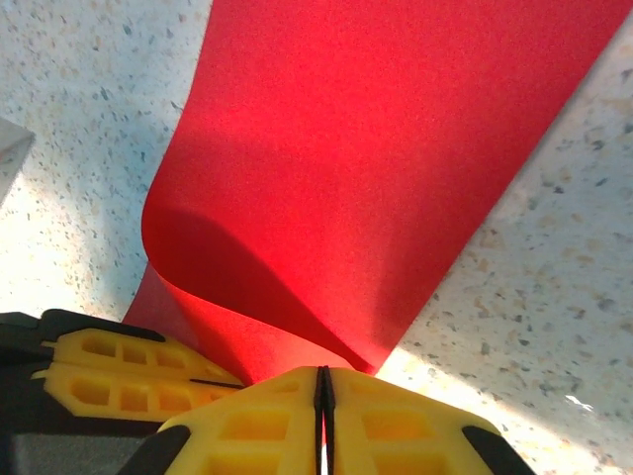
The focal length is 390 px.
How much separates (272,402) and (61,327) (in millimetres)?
88

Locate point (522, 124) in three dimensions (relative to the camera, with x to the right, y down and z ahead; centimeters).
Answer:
(4.2, -2.4, 7.8)

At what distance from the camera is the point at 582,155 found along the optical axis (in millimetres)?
75

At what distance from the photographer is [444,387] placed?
10.1 centimetres

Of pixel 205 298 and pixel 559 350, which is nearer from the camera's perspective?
pixel 559 350

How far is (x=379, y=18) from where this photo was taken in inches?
3.48

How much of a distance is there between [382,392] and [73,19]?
169mm

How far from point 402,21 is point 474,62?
0.063 ft

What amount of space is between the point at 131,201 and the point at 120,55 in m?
0.05

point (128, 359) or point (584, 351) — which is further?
point (128, 359)

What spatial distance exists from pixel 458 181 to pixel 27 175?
0.20 meters

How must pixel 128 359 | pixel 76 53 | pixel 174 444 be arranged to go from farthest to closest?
pixel 76 53
pixel 128 359
pixel 174 444

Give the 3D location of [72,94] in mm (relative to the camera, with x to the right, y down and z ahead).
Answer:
(-100, -60, 155)

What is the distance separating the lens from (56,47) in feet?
0.51

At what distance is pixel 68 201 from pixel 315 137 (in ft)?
0.44

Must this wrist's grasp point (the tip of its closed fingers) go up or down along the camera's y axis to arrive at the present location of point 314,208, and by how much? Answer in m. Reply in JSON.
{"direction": "up", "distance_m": 0.044}

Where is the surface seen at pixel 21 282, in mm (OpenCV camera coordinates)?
(-172, 24, 222)

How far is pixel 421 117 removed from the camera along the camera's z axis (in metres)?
0.09

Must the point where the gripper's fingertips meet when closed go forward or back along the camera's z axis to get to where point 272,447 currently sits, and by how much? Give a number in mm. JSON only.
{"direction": "back", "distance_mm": 36}

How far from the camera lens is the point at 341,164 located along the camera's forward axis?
0.10 meters

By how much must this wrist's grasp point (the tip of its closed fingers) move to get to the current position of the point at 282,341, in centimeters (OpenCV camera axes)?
(-1.3, -0.3, 3.1)

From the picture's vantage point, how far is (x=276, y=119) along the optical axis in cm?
10.8

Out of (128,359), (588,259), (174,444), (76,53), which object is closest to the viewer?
(174,444)

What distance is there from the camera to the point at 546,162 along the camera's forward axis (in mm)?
78

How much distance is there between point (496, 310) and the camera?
3.53 inches

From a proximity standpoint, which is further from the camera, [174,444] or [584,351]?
[584,351]

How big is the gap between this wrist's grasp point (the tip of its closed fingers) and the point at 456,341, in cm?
3.5
